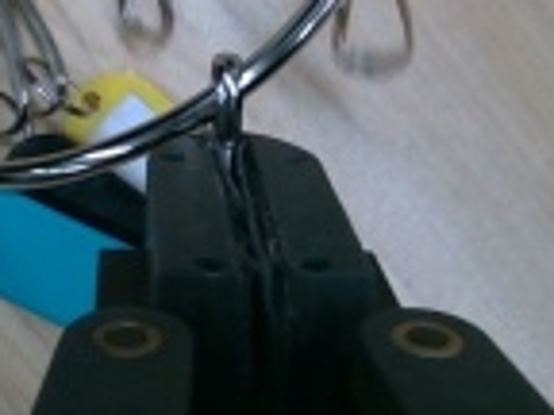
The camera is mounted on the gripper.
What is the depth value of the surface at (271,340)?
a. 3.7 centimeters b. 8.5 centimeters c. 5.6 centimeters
b.
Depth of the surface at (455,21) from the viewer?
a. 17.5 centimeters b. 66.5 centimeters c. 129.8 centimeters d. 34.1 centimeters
a.
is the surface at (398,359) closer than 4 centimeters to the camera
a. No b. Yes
a.
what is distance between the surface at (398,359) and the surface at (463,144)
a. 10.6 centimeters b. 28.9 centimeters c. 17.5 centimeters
a.
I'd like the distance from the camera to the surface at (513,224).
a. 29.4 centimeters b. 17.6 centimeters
b.
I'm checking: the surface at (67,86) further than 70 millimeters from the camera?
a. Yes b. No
a.
